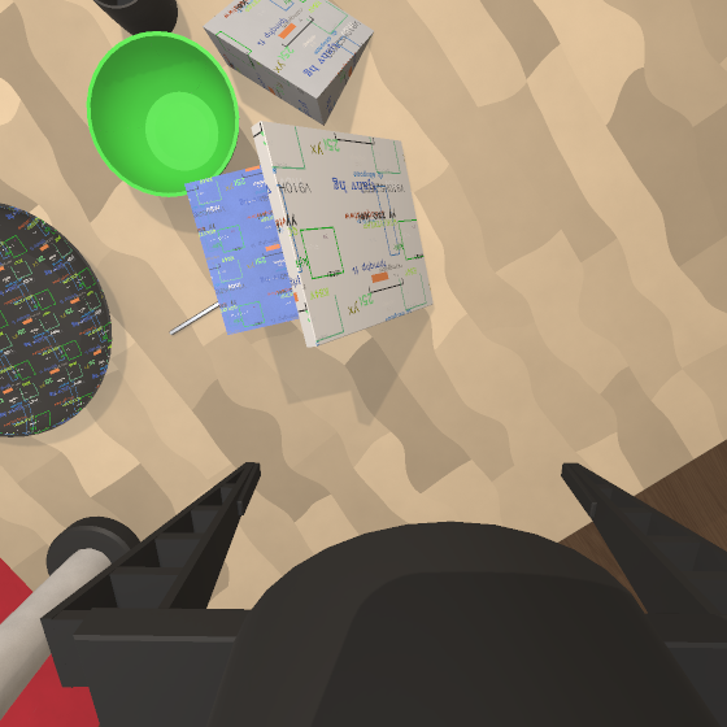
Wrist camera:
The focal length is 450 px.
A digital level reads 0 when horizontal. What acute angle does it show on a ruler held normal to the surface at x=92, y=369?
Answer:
66°.
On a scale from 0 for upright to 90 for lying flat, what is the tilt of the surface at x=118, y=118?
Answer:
37°.
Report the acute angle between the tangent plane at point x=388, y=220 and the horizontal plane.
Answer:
50°.
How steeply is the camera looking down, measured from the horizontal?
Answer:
79°.
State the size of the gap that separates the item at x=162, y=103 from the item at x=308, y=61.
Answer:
0.8 cm.
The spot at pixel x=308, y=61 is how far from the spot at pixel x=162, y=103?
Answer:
13.4 cm.
